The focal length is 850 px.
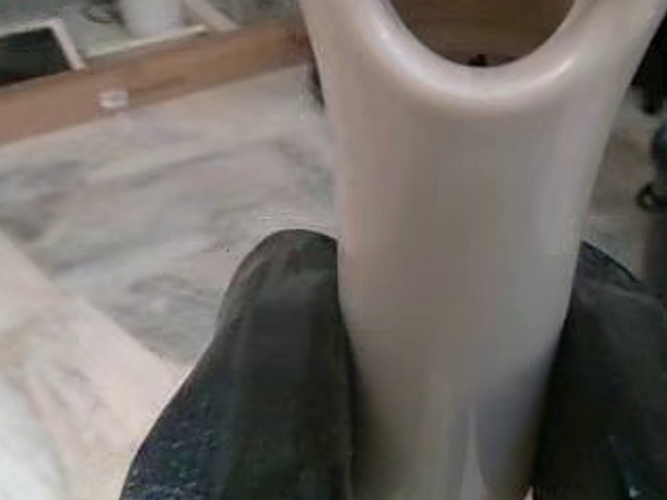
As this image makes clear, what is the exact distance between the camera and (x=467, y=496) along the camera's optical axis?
85mm

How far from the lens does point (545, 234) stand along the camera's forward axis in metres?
0.07

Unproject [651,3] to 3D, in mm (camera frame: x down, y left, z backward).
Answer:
(-19, -24, -63)

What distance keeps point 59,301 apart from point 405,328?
4.112ft

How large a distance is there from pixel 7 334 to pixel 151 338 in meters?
0.20

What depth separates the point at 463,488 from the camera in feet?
0.27

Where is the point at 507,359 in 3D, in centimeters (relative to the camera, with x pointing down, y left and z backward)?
(0.9, -1.5, -7.3)

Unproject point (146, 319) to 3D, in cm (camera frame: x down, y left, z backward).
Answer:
(9.8, 26.2, -122.1)

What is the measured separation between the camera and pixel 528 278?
0.07 m

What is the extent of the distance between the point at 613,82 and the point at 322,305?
3.1 cm

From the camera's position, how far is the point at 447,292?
0.07 metres

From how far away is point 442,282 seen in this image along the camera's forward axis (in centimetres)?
6.8

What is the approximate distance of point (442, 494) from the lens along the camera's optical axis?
84 mm

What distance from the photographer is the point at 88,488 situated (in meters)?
1.01

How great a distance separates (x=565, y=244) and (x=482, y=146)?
1.4cm

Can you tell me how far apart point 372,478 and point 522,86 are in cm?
4.4

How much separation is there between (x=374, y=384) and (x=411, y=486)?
0.01 m

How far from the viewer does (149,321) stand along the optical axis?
1220mm
